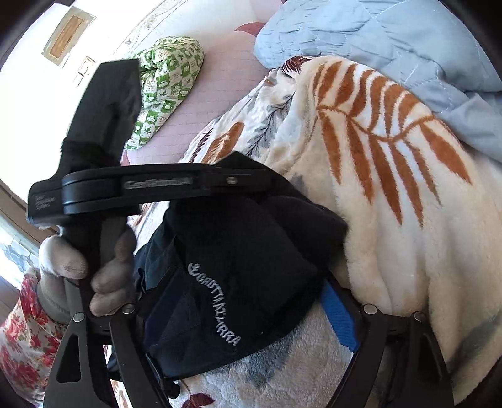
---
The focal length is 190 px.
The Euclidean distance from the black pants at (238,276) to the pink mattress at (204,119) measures 560 millimeters.
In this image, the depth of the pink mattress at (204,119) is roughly 535 millimeters.
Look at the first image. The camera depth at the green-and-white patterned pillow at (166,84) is 384 millimeters.
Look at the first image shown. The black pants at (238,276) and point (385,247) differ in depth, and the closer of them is point (385,247).
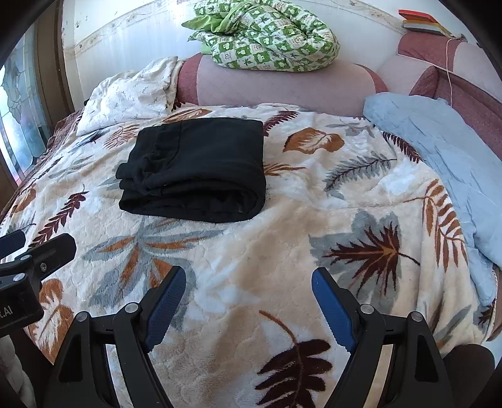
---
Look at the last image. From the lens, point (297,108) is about 519 millimeters away.
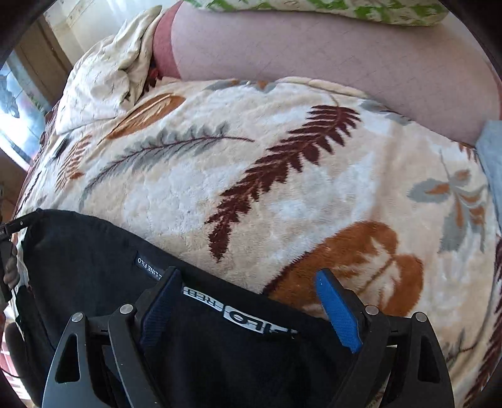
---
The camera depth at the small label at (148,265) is 133 millimeters.
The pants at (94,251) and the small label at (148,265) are 82 millimeters apart.
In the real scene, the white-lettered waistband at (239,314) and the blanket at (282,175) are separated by 113 millimeters, point to point.
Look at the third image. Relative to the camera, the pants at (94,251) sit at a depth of 150 millimeters.
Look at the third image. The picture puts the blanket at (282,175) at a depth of 160 millimeters.
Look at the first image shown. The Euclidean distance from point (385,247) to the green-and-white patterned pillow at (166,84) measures 552 millimeters.
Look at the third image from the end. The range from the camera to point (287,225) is 109 millimeters.
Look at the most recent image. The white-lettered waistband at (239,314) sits 106 millimeters from the camera.
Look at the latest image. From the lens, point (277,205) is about 149 millimeters away.
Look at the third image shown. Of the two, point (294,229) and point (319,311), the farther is point (294,229).
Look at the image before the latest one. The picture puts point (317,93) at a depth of 497 millimeters.
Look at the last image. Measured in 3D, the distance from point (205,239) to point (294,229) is 68 millimeters.
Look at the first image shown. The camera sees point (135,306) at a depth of 72 millimeters.
